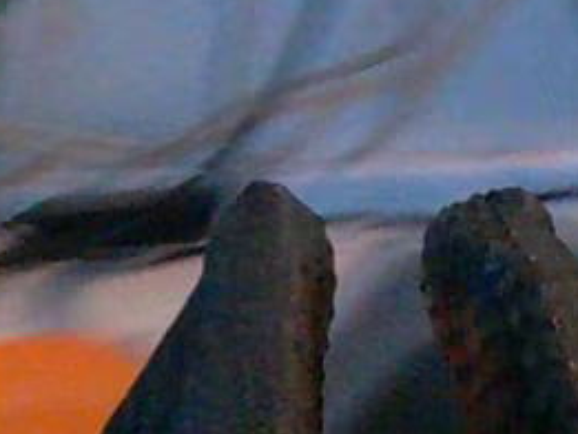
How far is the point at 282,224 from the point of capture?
9.3 centimetres

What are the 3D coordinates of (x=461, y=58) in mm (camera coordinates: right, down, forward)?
(103, -94, 519)

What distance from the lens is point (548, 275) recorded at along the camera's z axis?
0.261ft

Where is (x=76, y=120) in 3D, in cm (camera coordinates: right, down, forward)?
(-15.8, -7.2, 65.9)

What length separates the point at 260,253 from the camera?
0.283 ft

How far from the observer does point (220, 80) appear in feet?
1.934

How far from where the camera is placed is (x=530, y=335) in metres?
0.074

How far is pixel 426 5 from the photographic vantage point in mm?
516

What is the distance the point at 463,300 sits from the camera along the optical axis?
0.091 metres

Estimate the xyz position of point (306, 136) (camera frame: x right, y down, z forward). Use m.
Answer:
(0.011, -0.054, 0.583)

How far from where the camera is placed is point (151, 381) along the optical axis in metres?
0.073

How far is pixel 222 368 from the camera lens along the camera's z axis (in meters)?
0.070
